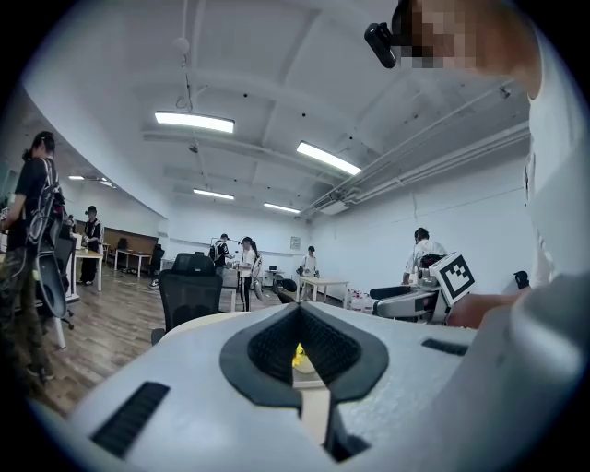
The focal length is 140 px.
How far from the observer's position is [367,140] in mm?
2519

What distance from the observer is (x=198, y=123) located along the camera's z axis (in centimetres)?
143.2

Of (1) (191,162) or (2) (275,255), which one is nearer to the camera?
(1) (191,162)

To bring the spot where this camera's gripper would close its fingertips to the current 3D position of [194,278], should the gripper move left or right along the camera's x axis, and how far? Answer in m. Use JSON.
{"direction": "left", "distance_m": 0.835}

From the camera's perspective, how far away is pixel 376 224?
3.43 m

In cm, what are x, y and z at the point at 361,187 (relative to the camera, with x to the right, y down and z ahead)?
(200.8, -144.3, 390.3)

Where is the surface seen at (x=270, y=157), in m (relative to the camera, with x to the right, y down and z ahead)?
(-0.623, -1.909, 3.134)

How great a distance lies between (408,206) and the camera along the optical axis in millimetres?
2632

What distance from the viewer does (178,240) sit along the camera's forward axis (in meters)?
4.47

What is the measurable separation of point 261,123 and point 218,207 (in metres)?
3.93

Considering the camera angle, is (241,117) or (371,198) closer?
(241,117)

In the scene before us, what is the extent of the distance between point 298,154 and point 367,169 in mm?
1854

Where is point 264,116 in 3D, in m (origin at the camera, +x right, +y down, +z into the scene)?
(-0.629, -2.339, 2.230)

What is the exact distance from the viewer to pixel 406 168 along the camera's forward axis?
2.64 meters

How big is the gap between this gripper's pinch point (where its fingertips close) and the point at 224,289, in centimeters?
208.6

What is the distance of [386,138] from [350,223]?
8.597 feet

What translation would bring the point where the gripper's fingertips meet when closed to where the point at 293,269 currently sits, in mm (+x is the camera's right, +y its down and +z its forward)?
(-114, 1506, 5989)

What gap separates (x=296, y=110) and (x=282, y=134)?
2.121ft

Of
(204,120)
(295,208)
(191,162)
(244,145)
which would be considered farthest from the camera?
(295,208)

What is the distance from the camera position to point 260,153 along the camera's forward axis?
304.1cm

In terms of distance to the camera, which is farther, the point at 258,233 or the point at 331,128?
the point at 258,233

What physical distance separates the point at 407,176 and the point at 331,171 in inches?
72.82

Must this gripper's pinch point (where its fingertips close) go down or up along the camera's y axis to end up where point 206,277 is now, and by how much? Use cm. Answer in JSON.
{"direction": "down", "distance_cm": 31.5}

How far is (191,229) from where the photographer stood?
469.1 centimetres

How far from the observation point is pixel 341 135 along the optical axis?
2.54 metres

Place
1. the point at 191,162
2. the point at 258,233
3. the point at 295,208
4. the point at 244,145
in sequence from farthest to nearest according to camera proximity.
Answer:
the point at 258,233 → the point at 295,208 → the point at 191,162 → the point at 244,145

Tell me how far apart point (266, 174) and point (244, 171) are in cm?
68.5
